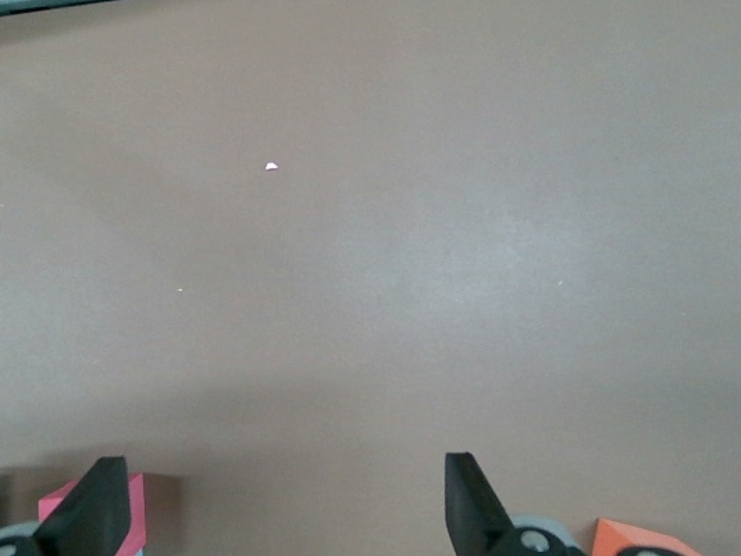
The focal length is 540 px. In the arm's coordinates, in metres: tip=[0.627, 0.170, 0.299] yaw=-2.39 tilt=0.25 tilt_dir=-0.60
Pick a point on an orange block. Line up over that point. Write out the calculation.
Orange block: at (619, 530)
Going straight down, the gripper lands at: (329, 378)
Offset right in the picture ≈ 0.225 m
Offset up in the picture ≈ -0.119 m
Picture right, in the arm's axes = (cos(yaw), sin(yaw)) = (cos(-2.39), sin(-2.39)) = (-0.731, -0.683)
Picture up, in the arm's axes = (-sin(yaw), cos(yaw)) = (0.683, -0.731)
Move = offset right * picture right + offset up * picture up = 0.225 * (-0.731, -0.683) + (-0.119) * (0.683, -0.731) = (-0.246, -0.067) m
New position = tip + move = (0.627, 0.170) + (-0.246, -0.067) = (0.381, 0.103) m
Distance to move = sqrt((-0.246)^2 + (-0.067)^2) = 0.255 m
Lined up before moving (within 0.02 m)? 0.255 >= 0.02, so no
